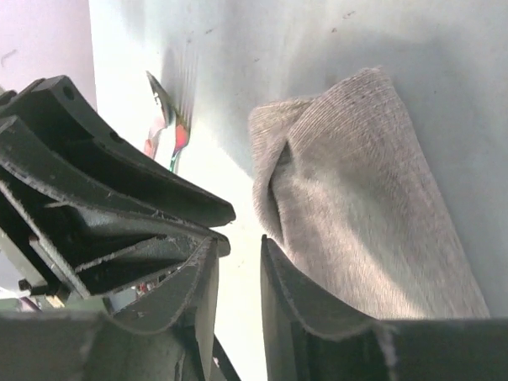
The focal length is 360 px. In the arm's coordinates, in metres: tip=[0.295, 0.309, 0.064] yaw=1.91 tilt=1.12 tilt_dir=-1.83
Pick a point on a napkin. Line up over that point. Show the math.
Napkin: at (359, 202)
Where the gripper would land: (308, 224)
Offset right in the picture ~ 0.024 m
Offset up in the picture ~ 0.018 m
Picture right, in the arm's axes = (cos(yaw), sin(yaw)) = (cos(1.91), sin(1.91)) = (-0.333, 0.943)
Picture up, in the arm's axes = (-sin(yaw), cos(yaw)) = (-0.943, -0.333)
Move = offset right * picture right + offset up * picture up = 0.024 * (-0.333, 0.943) + 0.018 * (-0.943, -0.333) = (-0.025, 0.017) m
Goal = tip + move = (0.295, 0.309) + (-0.025, 0.017) = (0.270, 0.326) m
Length of the move = sqrt((-0.025)**2 + 0.017**2) = 0.030 m
Lined up to begin with (within 0.02 m)? 0.030 >= 0.02, so no
